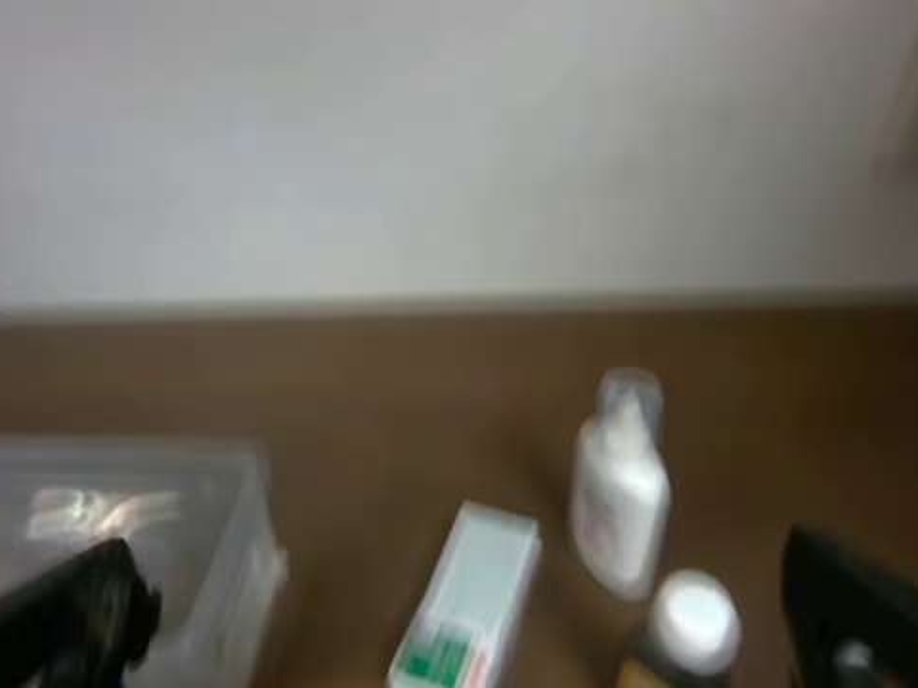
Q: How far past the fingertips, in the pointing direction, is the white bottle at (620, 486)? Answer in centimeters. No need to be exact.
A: Around 20 cm forward.
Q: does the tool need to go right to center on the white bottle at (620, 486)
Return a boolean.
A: true
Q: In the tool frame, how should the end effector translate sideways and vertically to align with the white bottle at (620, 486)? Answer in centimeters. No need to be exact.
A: The gripper should go 10 cm right and 14 cm down.
